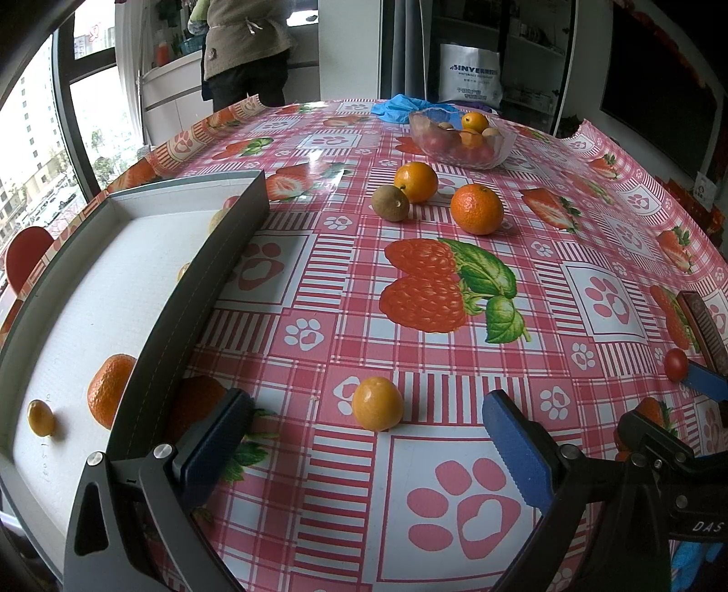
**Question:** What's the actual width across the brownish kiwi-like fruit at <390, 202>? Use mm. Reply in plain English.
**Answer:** The estimated width of the brownish kiwi-like fruit at <390, 202> is 26 millimetres.

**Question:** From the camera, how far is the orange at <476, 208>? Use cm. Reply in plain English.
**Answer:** The camera sees the orange at <476, 208> at a depth of 16.7 centimetres.

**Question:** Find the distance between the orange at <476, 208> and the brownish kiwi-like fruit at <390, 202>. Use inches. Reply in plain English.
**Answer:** Between the orange at <476, 208> and the brownish kiwi-like fruit at <390, 202>, the distance is 2.3 inches.

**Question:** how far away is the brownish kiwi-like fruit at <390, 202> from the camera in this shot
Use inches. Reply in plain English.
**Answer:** Looking through the camera, the brownish kiwi-like fruit at <390, 202> is about 7.0 inches away.

